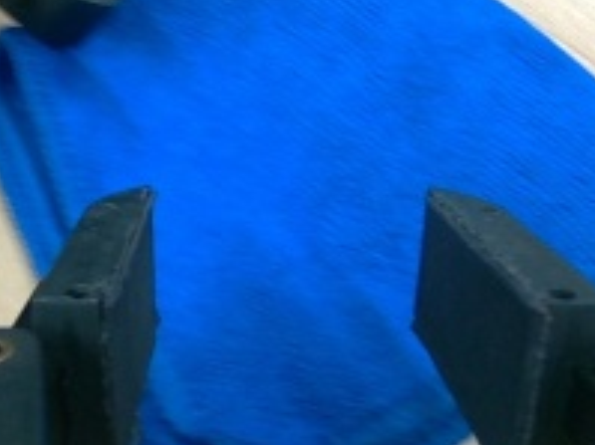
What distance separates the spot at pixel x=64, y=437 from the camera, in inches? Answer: approx. 2.7 in
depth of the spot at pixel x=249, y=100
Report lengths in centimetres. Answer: approx. 16.9 cm
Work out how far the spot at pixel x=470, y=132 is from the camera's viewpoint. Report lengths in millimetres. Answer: approx. 163 mm
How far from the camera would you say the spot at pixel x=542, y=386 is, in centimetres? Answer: approx. 7.5 cm
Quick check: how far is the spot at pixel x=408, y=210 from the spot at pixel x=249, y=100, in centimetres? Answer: approx. 5.1 cm
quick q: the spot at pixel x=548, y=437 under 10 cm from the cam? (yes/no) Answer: yes
